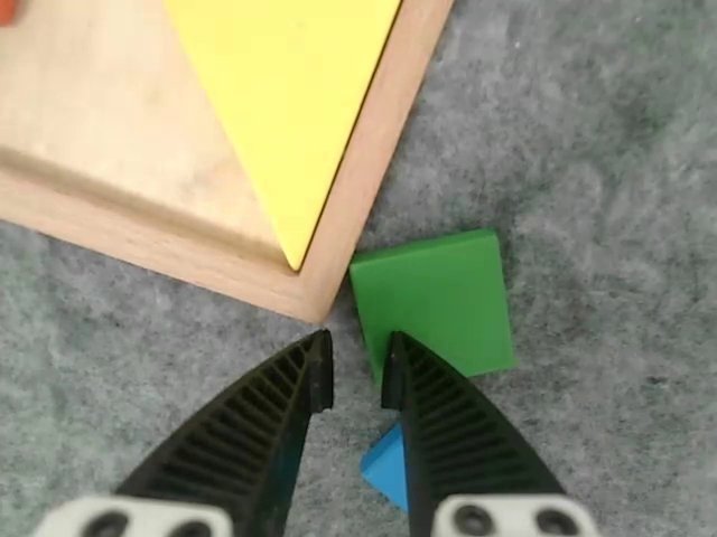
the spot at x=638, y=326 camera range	13.5 cm
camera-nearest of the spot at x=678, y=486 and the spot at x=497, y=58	the spot at x=497, y=58
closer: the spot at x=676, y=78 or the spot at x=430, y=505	the spot at x=430, y=505
